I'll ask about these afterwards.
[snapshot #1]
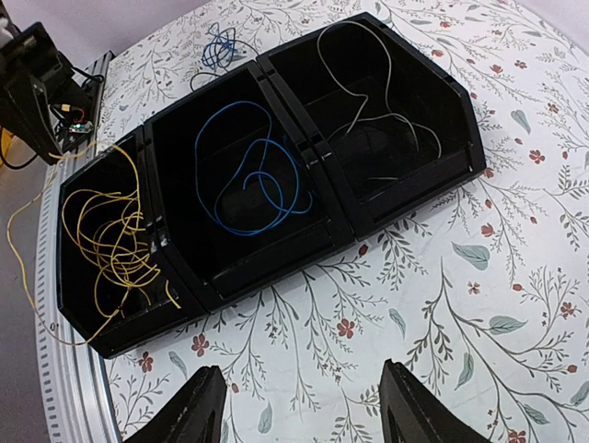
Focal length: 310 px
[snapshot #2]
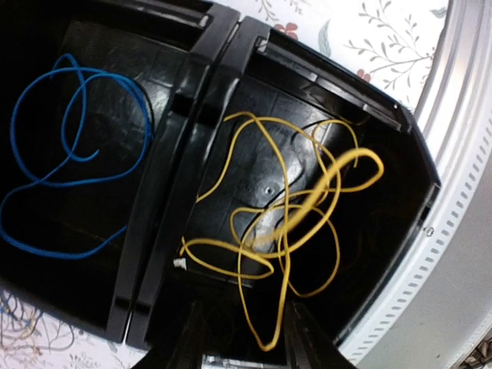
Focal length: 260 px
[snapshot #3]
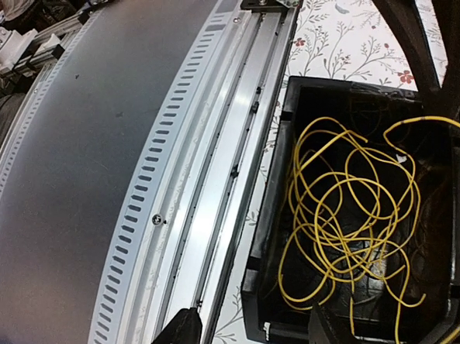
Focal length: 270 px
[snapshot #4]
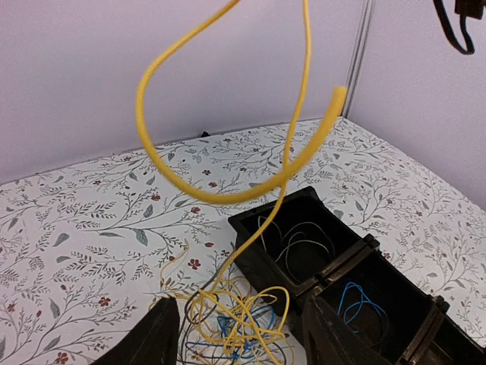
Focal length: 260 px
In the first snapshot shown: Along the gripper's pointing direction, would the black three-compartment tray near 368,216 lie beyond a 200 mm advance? No.
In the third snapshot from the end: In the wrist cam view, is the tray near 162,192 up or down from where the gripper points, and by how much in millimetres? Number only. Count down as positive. -45
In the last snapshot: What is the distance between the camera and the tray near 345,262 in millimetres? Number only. 254
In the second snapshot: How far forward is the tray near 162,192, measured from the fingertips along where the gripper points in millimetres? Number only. 16
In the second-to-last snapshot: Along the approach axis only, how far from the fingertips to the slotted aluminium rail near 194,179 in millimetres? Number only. 164
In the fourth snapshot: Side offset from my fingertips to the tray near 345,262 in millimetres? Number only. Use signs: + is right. +113
